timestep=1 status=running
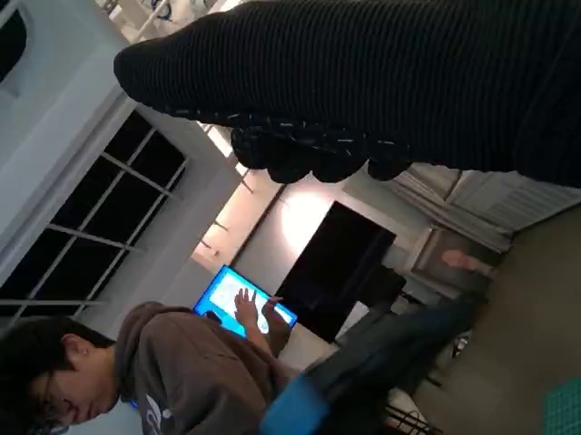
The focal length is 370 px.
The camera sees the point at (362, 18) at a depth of 7 cm.
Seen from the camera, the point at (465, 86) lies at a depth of 6 cm.
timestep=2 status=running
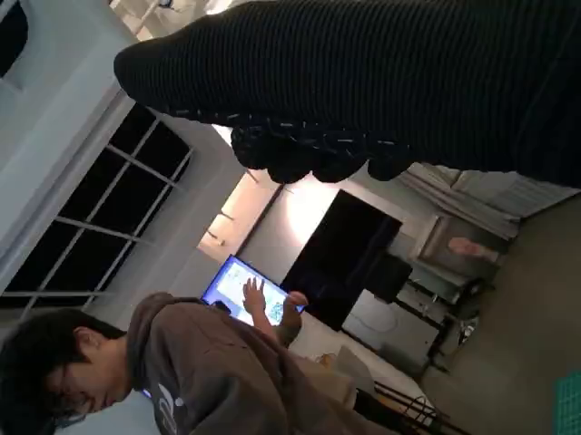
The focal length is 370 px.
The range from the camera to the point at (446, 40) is 7 cm.
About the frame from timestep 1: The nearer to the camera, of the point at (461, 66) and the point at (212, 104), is the point at (461, 66).
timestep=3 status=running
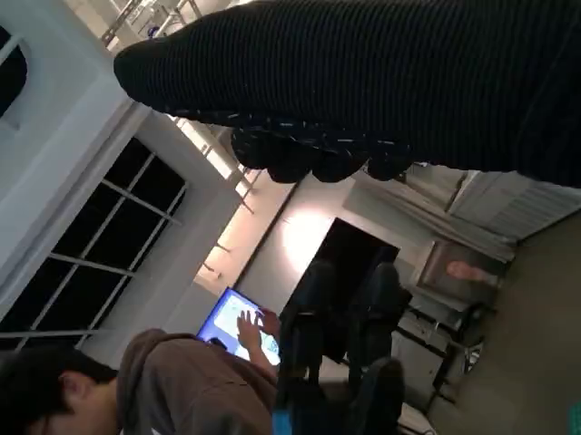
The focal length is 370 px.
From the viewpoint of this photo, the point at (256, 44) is 7 cm away.
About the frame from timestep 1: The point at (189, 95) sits 8 cm from the camera.
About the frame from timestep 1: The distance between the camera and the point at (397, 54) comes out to 7 cm.
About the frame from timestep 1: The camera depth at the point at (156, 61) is 8 cm.
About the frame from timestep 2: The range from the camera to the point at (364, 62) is 7 cm.
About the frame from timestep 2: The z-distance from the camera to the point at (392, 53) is 7 cm.
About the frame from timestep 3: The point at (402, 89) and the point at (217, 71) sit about 4 cm from each other.
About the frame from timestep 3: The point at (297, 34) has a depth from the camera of 7 cm.
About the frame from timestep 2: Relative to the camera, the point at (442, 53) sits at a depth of 7 cm.
